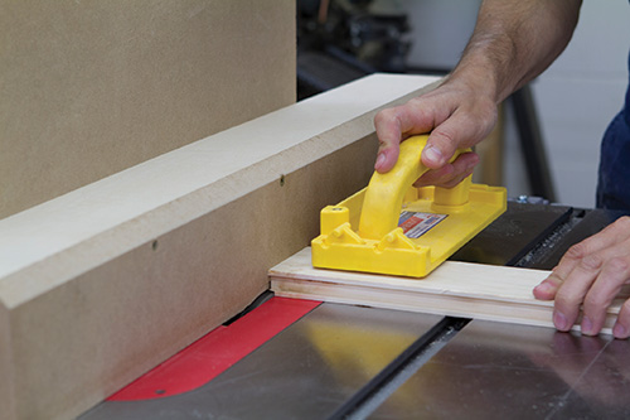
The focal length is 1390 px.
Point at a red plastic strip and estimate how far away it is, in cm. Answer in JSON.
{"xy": [216, 351], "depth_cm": 102.3}
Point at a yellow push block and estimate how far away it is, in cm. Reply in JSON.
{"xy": [405, 221], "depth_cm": 122.2}
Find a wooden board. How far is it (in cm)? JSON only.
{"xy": [429, 290], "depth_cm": 107.8}
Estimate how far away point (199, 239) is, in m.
1.033
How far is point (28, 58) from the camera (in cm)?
105.3
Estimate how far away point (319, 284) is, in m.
1.112
